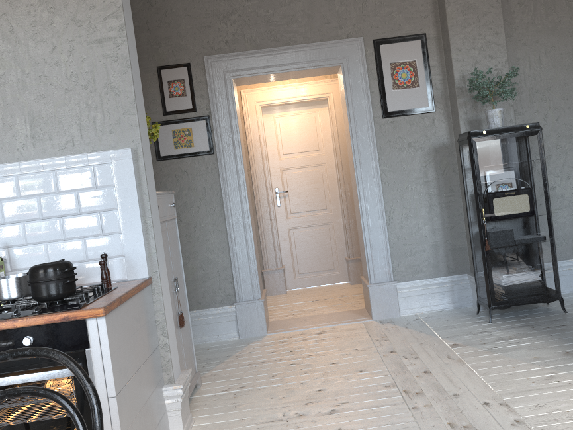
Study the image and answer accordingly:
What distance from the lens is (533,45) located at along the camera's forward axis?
4922 mm

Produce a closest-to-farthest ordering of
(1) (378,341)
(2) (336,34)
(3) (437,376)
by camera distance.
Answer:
(3) (437,376), (1) (378,341), (2) (336,34)

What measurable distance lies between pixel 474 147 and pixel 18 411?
342 centimetres

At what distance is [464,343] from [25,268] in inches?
110

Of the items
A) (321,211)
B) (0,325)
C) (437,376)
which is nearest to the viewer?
(0,325)

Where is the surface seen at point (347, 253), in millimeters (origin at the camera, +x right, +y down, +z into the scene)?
(719, 450, 6936)

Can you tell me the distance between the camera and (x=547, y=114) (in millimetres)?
4948

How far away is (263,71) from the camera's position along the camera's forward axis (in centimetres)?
493

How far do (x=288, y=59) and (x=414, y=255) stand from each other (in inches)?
78.2

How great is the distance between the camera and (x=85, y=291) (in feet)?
9.08

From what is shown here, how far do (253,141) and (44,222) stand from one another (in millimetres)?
3964

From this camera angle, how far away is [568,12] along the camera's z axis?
16.1 ft

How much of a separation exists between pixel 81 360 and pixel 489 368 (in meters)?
2.33

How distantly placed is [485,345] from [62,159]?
2.85 meters

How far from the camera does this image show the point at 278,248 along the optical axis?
6824 mm

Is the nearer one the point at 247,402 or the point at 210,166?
the point at 247,402

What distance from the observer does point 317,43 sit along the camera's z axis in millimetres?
4910

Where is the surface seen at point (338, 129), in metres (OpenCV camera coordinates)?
(0.60, -0.99, 6.75)

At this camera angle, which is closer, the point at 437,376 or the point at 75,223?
the point at 75,223

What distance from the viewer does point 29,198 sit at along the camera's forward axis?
118 inches

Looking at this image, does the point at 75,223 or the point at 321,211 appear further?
the point at 321,211

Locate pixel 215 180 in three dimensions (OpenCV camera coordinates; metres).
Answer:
(-0.60, -0.30, 4.99)

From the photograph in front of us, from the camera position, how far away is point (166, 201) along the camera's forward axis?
3.62m
